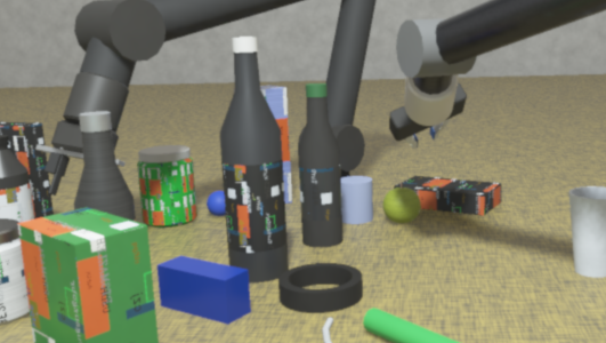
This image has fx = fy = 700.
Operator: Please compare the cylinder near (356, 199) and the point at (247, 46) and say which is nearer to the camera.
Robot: The point at (247, 46)
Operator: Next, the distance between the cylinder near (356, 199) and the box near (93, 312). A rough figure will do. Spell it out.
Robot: Twenty-three inches
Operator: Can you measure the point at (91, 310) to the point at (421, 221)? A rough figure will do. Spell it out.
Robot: Twenty-five inches
